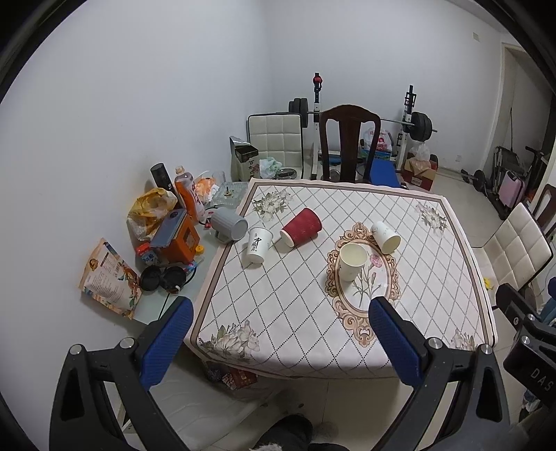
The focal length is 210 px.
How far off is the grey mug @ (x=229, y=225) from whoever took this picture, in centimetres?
About 66.5 cm.
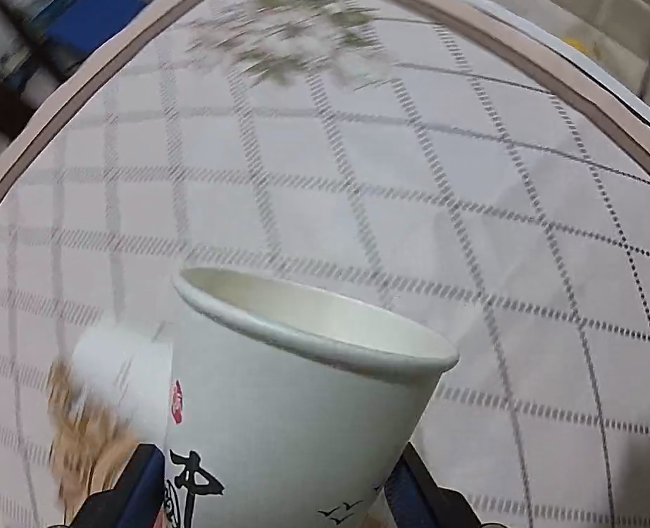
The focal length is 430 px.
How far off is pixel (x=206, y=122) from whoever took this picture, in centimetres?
About 33.6 cm.
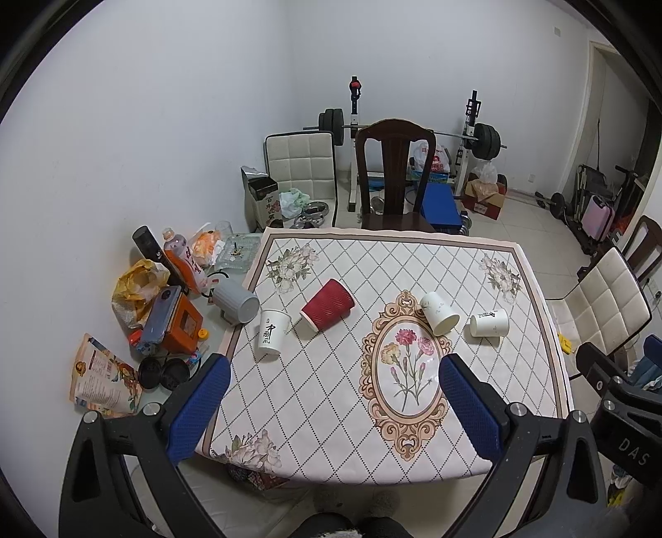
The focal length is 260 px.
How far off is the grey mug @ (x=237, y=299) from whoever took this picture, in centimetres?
About 59.5 cm.
